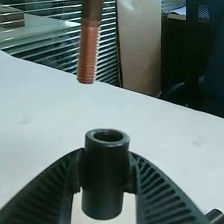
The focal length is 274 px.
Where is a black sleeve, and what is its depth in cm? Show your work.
Position in the image: (104, 170)
Edge pixels: (103, 219), (105, 128)
Size in the image = √((105 - 103)² + (219 - 128)²) = 91 px
Actual size ≈ 4.4 cm
Distance = focal length × actual size / size in the image = 274 × 4.4 / 91 = 13.2 cm
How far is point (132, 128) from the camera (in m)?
0.46
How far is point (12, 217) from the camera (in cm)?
9.1
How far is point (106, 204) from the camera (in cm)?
13.2
